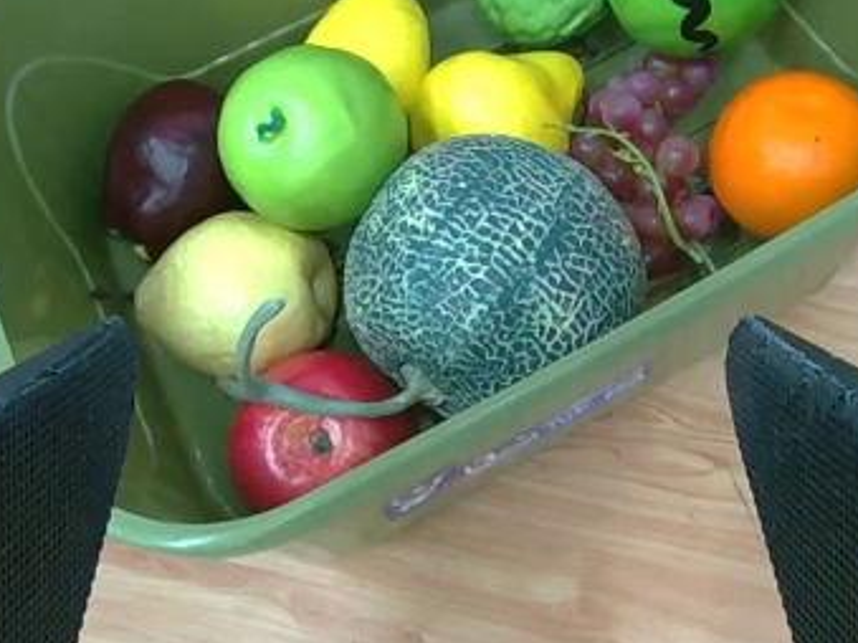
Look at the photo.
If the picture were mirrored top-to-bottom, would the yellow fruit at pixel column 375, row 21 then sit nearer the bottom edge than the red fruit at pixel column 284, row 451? yes
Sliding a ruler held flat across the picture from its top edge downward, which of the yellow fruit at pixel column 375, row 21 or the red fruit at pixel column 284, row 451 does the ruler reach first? the yellow fruit
